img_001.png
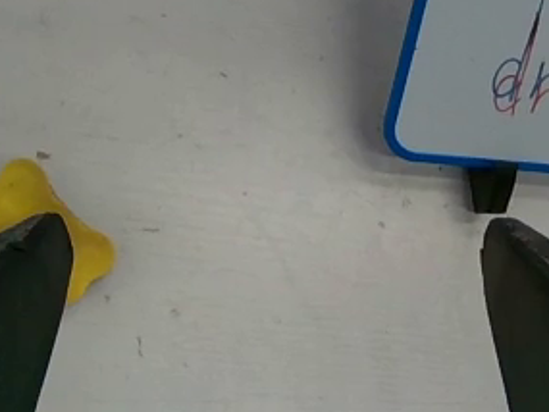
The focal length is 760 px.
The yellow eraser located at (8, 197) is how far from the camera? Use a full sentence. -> The yellow eraser located at (8, 197) lies at roughly 36.8 centimetres from the camera.
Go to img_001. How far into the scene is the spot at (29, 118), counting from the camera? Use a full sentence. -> The range from the camera to the spot at (29, 118) is 39.5 centimetres.
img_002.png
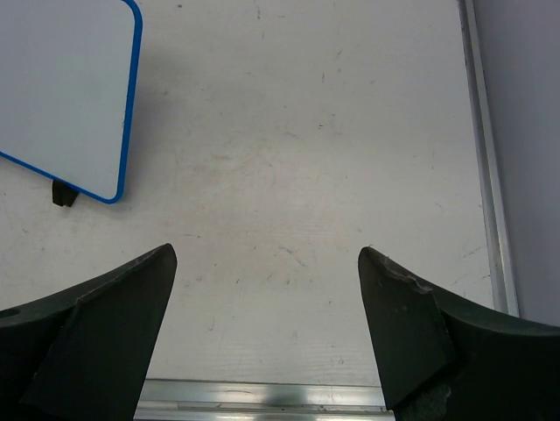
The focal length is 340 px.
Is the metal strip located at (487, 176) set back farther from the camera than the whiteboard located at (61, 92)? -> yes
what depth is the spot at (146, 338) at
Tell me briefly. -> The depth of the spot at (146, 338) is 12.1 centimetres.
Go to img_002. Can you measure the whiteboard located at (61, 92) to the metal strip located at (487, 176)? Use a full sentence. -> The segment joining the whiteboard located at (61, 92) and the metal strip located at (487, 176) has a length of 49.1 centimetres.
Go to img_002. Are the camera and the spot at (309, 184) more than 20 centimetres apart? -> yes
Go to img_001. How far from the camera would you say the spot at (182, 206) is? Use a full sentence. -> Looking through the camera, the spot at (182, 206) is about 40.6 centimetres away.
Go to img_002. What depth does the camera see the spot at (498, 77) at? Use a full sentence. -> Judging by eye, the spot at (498, 77) is 45.1 centimetres from the camera.
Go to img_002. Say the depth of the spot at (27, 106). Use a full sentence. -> The camera is separated from the spot at (27, 106) by 36.7 centimetres.
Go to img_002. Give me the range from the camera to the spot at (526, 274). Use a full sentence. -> The picture puts the spot at (526, 274) at a depth of 38.8 centimetres.
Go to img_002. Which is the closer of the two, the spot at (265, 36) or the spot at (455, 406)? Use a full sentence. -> Between the spot at (455, 406) and the spot at (265, 36), the nearer to the camera turns out to be the spot at (455, 406).
